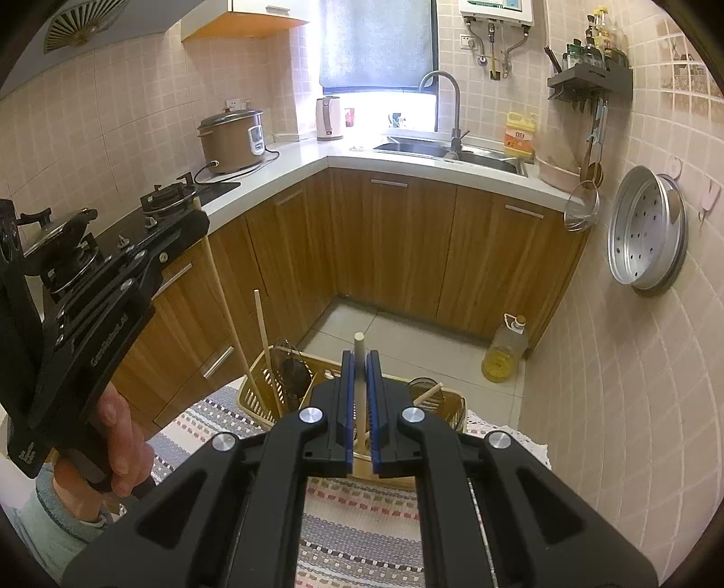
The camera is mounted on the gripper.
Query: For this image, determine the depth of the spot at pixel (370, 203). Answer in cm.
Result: 106.7 centimeters
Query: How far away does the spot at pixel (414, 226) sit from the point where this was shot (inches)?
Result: 41.2 inches
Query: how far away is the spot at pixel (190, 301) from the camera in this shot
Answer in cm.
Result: 65.3 centimeters
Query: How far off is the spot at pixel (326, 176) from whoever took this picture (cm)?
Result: 105.8 centimeters
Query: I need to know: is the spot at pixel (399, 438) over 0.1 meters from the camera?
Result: No
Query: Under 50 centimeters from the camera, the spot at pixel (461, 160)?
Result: No
